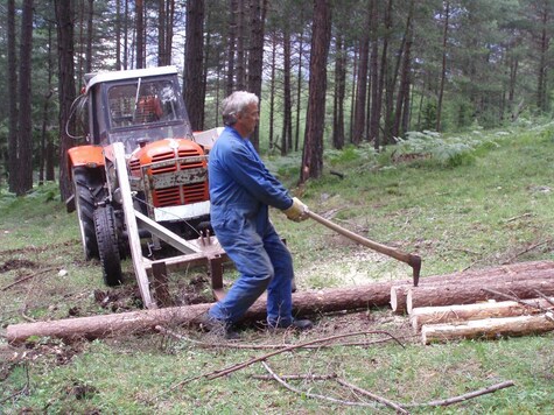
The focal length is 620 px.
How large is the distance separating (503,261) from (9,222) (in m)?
12.2

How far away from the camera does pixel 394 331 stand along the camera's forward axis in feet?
16.5

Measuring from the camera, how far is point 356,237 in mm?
5414

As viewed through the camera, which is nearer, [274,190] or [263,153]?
[274,190]

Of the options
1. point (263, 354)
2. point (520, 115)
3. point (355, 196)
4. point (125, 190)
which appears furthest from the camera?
point (520, 115)

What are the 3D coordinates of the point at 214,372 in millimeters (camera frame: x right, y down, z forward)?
(-429, 1126, 4231)

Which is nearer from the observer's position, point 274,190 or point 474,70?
point 274,190

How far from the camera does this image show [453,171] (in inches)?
507

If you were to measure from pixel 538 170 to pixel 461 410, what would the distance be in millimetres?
9126

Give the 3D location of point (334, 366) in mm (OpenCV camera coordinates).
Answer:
(395, 1099, 4263)

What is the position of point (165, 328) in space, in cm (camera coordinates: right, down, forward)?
(-92, 99, 510)

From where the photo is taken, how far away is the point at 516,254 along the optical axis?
7.21 m

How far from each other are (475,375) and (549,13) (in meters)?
35.8

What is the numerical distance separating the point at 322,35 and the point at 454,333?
941 cm

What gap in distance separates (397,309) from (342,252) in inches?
112

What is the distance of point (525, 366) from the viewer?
3886 mm

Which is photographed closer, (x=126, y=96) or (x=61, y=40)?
(x=126, y=96)

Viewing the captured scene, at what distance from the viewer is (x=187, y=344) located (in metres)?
4.96

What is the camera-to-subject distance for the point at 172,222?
8.03 m

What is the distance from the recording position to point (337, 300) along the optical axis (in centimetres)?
575

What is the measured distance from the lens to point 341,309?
5826 mm

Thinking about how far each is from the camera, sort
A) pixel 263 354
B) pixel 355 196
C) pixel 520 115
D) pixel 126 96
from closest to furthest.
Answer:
pixel 263 354 < pixel 126 96 < pixel 355 196 < pixel 520 115

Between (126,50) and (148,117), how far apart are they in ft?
89.9
